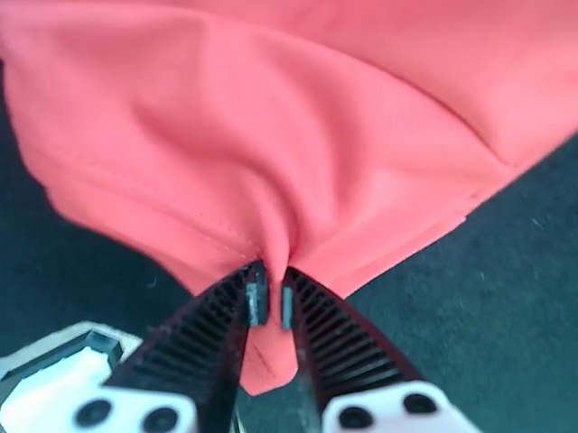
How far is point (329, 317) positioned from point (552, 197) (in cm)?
9.1

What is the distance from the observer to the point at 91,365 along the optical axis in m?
0.18

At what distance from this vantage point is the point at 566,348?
0.17m

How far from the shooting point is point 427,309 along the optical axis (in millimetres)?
163

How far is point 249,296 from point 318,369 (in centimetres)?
3.5

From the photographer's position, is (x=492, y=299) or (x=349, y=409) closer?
(x=349, y=409)

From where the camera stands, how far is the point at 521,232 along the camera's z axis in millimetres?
144

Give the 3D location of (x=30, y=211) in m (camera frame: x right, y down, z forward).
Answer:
(-0.096, 0.000, 0.155)

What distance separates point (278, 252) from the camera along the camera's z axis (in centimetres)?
13.5

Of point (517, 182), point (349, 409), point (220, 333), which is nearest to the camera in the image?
point (349, 409)

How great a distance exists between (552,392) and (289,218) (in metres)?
0.15

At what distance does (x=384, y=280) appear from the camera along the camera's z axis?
0.16 metres

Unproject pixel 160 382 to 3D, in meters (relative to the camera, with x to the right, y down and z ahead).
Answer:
(-0.024, 0.034, 0.081)

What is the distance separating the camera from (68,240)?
161mm

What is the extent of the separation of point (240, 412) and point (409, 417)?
0.14 meters

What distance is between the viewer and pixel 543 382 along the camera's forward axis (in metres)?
0.18

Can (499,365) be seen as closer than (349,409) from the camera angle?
No
